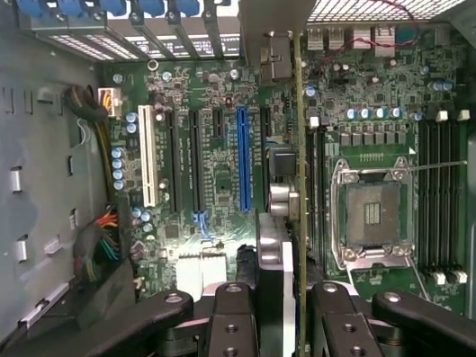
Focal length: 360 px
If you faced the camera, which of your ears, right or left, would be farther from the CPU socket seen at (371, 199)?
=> Right
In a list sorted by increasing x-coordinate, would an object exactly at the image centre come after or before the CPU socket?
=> Before
